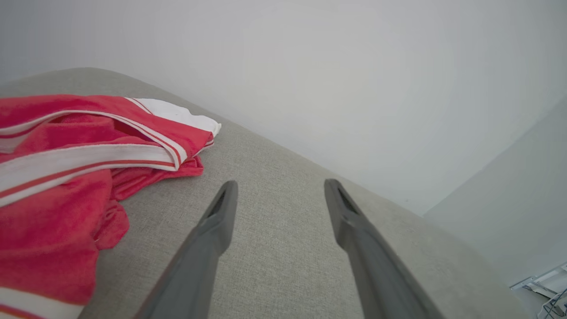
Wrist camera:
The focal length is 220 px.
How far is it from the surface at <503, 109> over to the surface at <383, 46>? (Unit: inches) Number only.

16.2

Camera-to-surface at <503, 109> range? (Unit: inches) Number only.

22.4

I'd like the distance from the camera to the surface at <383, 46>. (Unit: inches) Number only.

18.8

